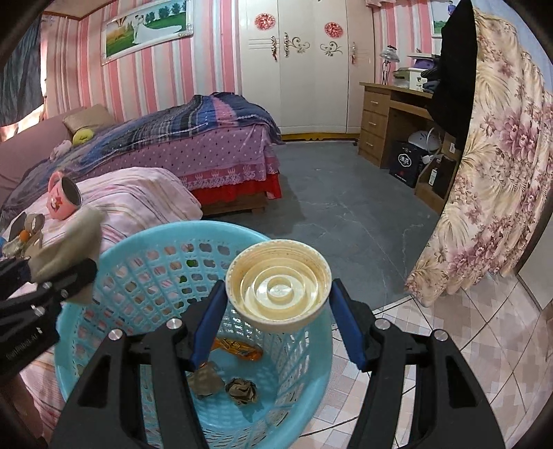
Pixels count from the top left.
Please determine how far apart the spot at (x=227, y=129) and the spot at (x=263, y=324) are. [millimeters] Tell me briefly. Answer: The spot at (x=227, y=129) and the spot at (x=263, y=324) are 844 mm apart.
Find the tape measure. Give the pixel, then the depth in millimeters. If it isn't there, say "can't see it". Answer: can't see it
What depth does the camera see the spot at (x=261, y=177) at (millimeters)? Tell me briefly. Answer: The z-distance from the camera to the spot at (x=261, y=177) is 897 mm.
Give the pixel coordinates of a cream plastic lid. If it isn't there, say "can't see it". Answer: (x=278, y=290)
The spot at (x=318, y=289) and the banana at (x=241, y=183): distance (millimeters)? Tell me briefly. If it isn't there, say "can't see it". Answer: can't see it
